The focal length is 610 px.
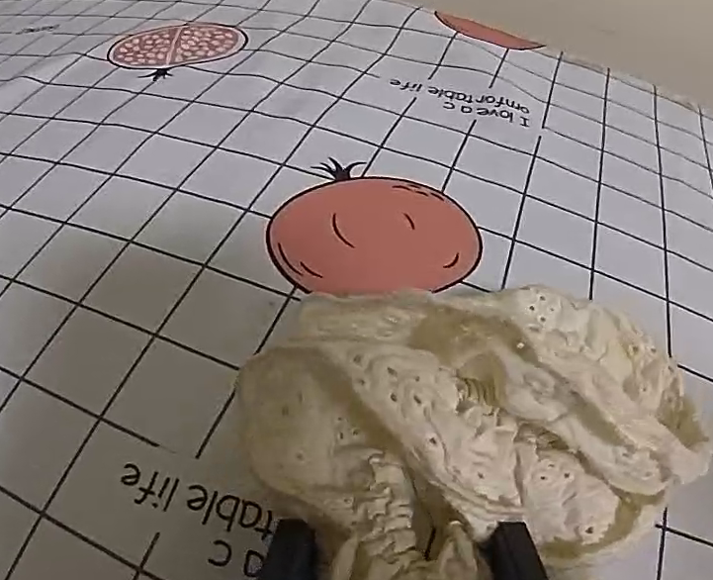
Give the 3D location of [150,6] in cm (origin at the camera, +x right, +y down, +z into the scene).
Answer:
(-12.8, -18.0, 33.6)

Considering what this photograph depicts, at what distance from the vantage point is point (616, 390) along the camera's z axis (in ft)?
0.384

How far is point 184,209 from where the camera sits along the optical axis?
202 millimetres

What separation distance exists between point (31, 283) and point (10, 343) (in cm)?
2.4

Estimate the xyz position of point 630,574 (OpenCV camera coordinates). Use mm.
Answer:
(66, 67, 124)

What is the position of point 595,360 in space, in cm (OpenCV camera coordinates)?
(5.1, 1.4, 12.1)

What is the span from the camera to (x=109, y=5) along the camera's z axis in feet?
1.120

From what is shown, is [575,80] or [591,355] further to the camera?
[575,80]

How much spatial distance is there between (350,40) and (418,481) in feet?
0.866

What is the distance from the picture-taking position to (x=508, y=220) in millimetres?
212

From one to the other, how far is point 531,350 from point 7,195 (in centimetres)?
19.6

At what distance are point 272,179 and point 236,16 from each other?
168 millimetres

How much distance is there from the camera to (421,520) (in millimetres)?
104

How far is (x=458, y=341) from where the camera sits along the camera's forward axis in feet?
0.400

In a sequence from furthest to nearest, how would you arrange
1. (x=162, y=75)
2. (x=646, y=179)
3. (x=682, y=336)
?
(x=162, y=75)
(x=646, y=179)
(x=682, y=336)

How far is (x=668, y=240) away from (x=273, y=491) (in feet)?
0.605

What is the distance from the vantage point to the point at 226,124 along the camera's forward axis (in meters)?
0.240

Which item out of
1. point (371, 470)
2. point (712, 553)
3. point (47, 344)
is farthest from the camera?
point (47, 344)

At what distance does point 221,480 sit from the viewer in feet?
0.442

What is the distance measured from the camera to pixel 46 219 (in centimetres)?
19.5

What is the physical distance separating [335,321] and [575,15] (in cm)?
32.0

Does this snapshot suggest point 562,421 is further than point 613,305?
No
